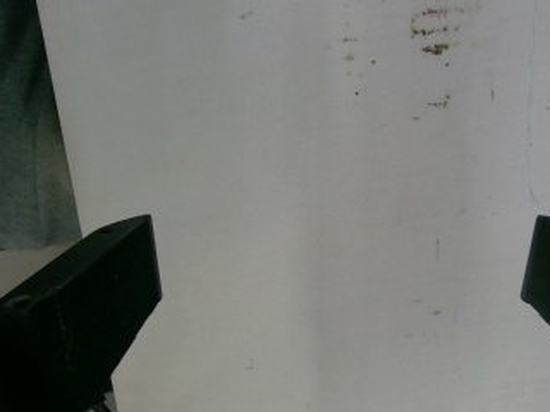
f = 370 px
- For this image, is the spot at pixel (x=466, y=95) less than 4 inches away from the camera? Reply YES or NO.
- NO
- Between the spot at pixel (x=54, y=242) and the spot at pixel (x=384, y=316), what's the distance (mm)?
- 289 millimeters
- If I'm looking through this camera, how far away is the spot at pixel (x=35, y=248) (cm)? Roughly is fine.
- 35 centimeters from the camera.
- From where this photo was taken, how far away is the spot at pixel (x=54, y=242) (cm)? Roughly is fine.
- It's about 35 centimeters away.
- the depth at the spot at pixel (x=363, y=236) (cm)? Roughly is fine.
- The camera is 25 centimeters from the spot at pixel (x=363, y=236).
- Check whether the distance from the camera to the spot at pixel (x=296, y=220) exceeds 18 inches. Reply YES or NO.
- NO
